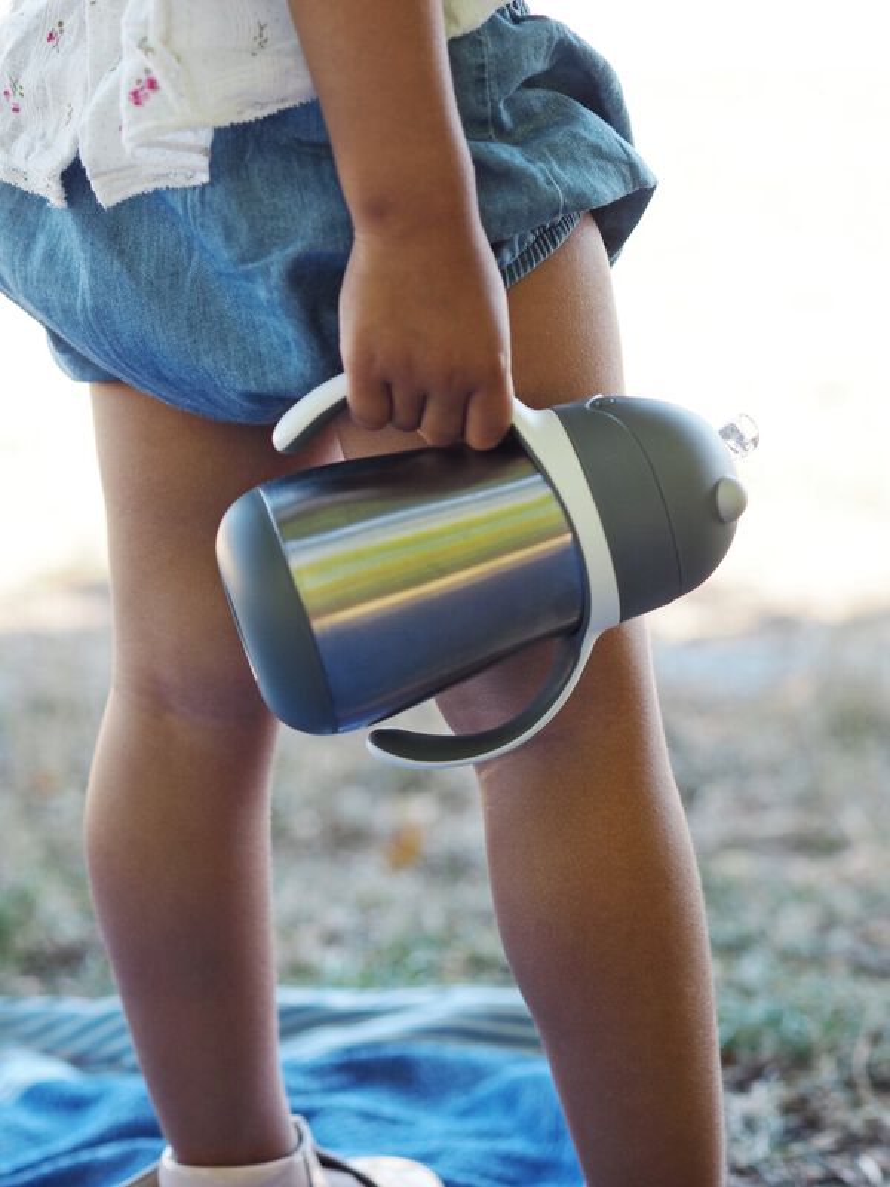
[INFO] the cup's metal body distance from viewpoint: 680 mm
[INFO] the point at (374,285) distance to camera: 662 mm
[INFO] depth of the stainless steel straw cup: 683 mm
